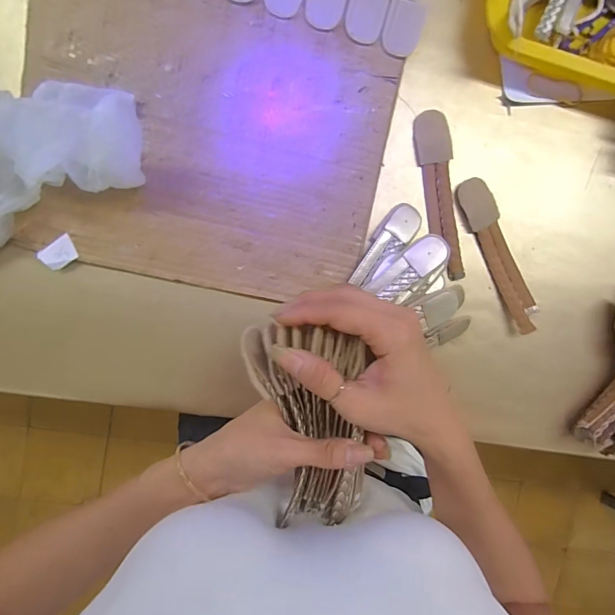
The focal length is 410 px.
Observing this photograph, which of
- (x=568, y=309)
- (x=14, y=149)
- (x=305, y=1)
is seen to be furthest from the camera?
(x=568, y=309)

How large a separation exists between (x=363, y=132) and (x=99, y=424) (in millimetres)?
1048

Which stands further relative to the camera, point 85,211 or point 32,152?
point 85,211

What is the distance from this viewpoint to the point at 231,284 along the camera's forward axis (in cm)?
37.4

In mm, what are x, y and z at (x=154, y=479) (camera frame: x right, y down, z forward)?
(-110, 125, 304)

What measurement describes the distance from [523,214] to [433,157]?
0.347 feet

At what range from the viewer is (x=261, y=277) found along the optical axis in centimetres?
37.6

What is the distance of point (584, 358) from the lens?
0.40 meters

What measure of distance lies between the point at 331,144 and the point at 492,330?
9.30 inches

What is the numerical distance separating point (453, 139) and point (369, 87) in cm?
9.1

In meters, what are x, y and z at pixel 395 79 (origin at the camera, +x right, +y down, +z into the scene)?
(0.081, -0.205, 0.362)

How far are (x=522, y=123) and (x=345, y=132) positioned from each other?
17.2cm

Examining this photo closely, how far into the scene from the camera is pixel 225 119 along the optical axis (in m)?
0.36

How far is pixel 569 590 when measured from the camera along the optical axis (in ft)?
4.01

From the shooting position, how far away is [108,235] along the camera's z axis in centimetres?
36.7

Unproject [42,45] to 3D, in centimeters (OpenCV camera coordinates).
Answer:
(-21.3, -21.3, 34.7)

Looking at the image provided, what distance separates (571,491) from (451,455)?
129.5 centimetres

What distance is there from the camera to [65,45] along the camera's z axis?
1.138 feet

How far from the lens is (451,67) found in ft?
1.22

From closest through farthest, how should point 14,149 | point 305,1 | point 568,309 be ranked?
point 14,149 < point 305,1 < point 568,309

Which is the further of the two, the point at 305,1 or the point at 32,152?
the point at 305,1

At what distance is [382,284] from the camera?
0.36m

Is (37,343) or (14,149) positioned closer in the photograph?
(14,149)
